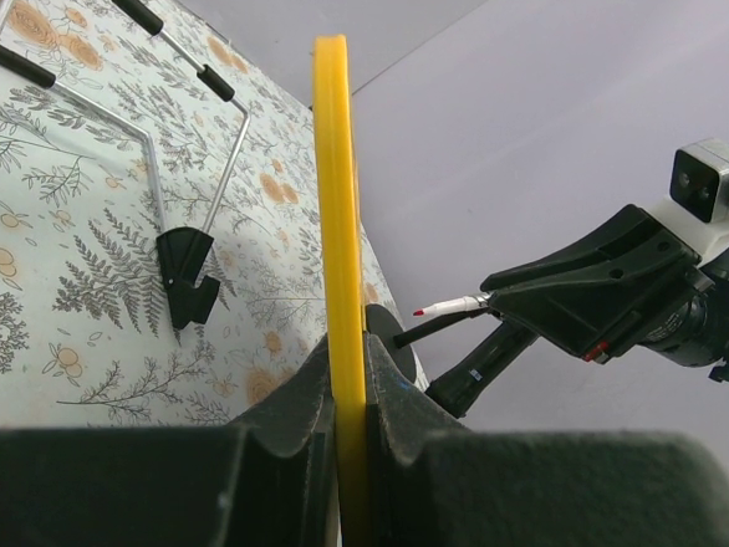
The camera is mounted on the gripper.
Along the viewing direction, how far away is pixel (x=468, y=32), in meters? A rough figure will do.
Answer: Approximately 0.79m.
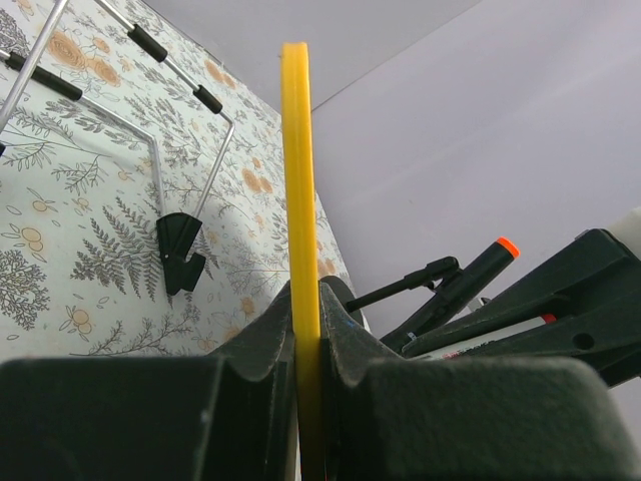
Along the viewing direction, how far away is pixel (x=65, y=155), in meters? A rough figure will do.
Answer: Approximately 0.30m.
